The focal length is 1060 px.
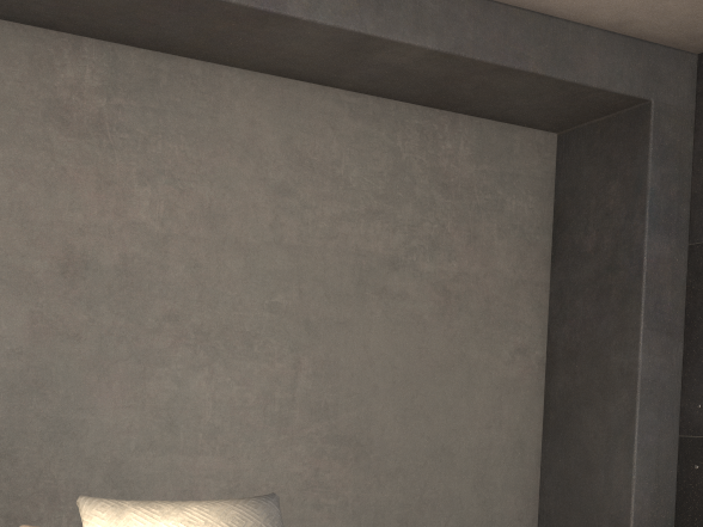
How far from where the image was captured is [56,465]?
189 inches

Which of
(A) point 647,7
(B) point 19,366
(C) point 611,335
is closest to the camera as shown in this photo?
(B) point 19,366

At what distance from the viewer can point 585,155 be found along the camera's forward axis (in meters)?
6.22

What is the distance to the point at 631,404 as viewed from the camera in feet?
18.4

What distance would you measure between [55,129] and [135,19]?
63cm

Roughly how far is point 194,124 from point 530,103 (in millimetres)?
1828

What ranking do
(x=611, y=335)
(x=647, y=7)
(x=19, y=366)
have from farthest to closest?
(x=611, y=335), (x=647, y=7), (x=19, y=366)

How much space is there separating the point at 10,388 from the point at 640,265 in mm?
3269

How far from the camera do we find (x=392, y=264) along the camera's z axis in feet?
19.1

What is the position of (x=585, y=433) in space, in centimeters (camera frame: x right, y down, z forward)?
(129, 94, 588)

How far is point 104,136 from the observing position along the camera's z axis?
511 cm

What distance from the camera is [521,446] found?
241 inches

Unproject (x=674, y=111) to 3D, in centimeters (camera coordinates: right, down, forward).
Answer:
(169, -78, 590)

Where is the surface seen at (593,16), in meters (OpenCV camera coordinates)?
(1.18, -1.19, 5.55)

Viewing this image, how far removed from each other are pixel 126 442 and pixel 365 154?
2.02 meters

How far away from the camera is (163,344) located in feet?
16.8

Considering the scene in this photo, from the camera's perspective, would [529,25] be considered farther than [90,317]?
Yes

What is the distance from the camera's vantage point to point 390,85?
18.7ft

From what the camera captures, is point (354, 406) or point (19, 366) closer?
point (19, 366)

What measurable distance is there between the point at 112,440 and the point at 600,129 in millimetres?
3189

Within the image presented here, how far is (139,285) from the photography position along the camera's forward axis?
5.10 meters

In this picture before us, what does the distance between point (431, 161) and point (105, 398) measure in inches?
89.0
